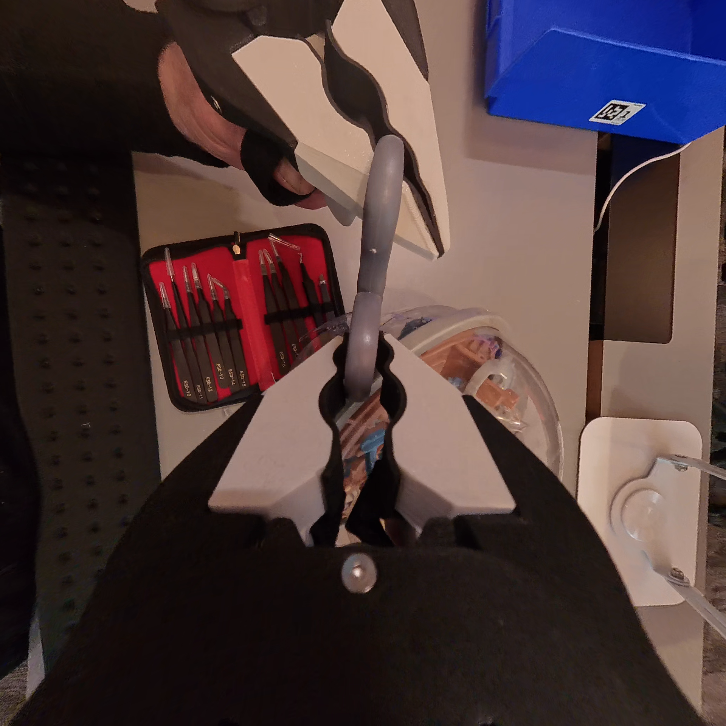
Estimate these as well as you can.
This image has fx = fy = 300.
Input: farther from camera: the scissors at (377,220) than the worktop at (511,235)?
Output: No
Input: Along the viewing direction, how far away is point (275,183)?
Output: The depth of point (275,183) is 14.2 cm.
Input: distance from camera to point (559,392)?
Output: The camera sees point (559,392) at a depth of 36.2 cm.
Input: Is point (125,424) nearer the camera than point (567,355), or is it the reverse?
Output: Of point (125,424) and point (567,355), the camera is closer to point (125,424).
